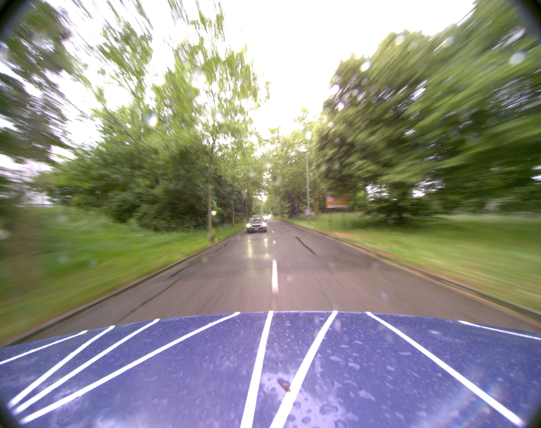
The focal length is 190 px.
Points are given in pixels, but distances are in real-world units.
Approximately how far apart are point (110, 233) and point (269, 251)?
1135 centimetres

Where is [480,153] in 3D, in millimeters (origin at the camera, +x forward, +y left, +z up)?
(5661, -6217, 1868)

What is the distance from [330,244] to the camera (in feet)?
35.0

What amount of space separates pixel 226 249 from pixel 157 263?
3.61 meters

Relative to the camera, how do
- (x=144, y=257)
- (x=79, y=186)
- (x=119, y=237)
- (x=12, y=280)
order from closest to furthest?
(x=12, y=280)
(x=144, y=257)
(x=119, y=237)
(x=79, y=186)

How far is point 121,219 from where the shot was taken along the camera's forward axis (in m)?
15.6

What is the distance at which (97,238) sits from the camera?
1107 centimetres

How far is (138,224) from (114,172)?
209 inches

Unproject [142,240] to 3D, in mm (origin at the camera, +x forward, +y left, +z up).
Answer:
(11035, 7495, -1421)

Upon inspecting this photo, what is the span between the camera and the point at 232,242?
1290 cm

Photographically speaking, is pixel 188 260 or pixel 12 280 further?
pixel 188 260

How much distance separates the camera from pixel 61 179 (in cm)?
1681

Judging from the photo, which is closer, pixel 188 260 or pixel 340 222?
pixel 188 260

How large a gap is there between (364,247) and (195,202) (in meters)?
12.6

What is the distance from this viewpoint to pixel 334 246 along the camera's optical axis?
9.73 meters

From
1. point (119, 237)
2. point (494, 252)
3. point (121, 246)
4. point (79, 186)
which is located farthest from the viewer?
point (79, 186)

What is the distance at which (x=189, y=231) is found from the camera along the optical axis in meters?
16.4

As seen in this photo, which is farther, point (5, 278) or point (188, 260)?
point (188, 260)

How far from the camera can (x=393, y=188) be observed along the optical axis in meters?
9.72

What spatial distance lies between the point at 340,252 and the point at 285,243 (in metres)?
3.79

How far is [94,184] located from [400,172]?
20.9 m

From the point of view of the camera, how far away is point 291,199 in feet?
169

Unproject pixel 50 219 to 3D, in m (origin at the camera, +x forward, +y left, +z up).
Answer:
(12.61, 14.65, -0.25)
